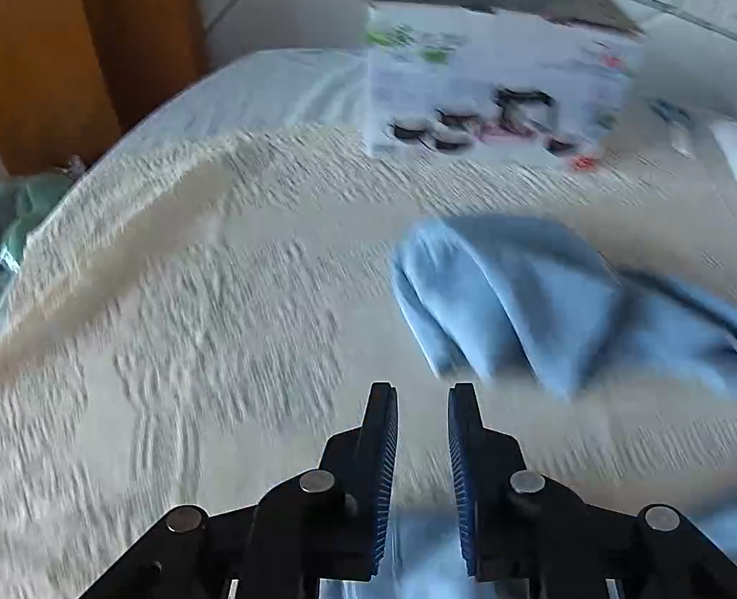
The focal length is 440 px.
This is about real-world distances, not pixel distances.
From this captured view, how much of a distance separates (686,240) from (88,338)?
0.48m

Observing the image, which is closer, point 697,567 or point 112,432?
point 697,567

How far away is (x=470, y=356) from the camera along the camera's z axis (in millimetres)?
239

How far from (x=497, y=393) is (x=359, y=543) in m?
0.20

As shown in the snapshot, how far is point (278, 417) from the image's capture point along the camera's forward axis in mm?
236

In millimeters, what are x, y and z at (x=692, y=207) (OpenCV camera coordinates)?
(311, -87, 335)

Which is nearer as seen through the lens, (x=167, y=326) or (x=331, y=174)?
(x=167, y=326)

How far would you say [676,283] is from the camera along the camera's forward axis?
0.806 feet

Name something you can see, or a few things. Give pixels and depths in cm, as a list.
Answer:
- cream bedspread (162,319): 26.8 cm

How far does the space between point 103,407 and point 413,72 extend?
317mm

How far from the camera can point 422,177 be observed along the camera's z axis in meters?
0.34

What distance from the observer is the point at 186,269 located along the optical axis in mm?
291

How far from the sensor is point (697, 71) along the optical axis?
21.25 inches

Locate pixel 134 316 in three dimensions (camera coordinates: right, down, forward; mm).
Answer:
(-159, 13, 268)

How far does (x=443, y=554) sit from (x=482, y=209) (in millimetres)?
245

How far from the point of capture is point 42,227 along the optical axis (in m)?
0.31

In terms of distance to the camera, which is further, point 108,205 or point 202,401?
point 108,205

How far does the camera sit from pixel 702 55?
1.682 feet
